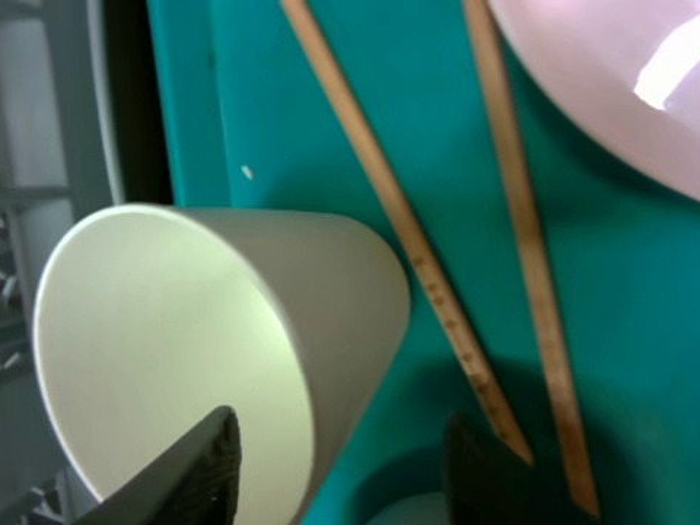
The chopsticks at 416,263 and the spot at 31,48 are 133 millimeters apart.
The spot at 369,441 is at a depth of 177 millimeters.
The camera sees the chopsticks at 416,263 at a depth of 154 millimeters.
